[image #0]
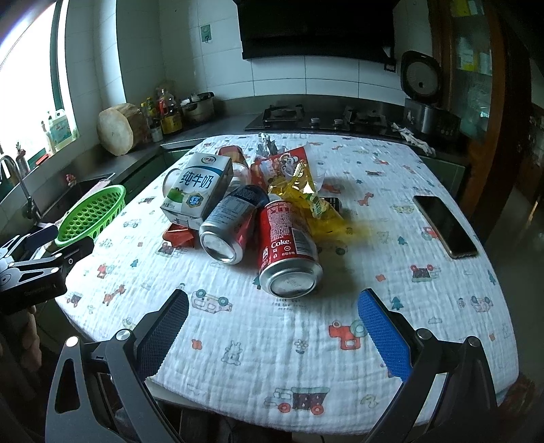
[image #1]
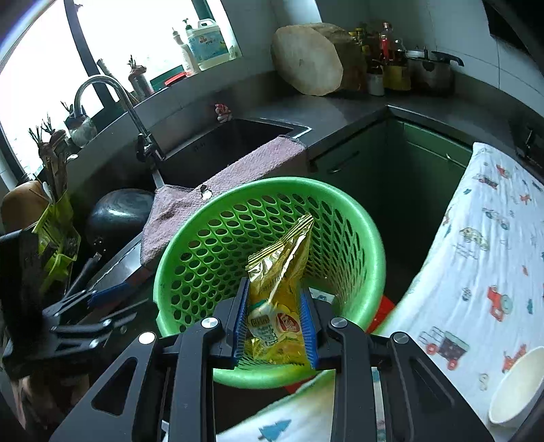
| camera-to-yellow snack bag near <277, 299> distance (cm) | 11.2 |
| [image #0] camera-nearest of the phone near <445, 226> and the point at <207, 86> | phone near <445, 226> |
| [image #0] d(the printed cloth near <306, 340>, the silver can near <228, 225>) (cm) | 15.1 |
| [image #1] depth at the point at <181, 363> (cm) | 5.3 |
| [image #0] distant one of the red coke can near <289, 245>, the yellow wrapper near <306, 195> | yellow wrapper |
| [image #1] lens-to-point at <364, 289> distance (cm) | 17.2 |
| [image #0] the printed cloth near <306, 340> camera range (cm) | 18.9 |
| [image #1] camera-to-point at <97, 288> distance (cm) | 30.6 |
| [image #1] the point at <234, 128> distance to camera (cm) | 68.4 |
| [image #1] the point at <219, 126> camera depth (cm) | 65.8 |
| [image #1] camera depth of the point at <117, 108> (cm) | 54.0 |
